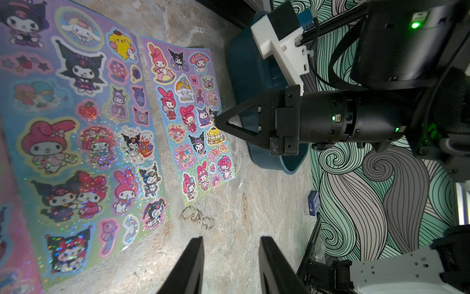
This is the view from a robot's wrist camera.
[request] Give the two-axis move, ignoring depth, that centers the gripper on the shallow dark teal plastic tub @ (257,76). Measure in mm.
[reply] It needs 38 millimeters to the right and 69 millimeters up.
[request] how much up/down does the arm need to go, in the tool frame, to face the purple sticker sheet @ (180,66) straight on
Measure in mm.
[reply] Target offset 82 millimeters up.
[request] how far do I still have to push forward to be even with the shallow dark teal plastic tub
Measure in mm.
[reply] Around 208 millimeters to go.
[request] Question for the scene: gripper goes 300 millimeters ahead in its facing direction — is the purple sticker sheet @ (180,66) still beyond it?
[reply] no
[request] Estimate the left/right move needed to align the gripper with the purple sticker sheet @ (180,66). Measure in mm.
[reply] Close to 60 millimeters to the left.
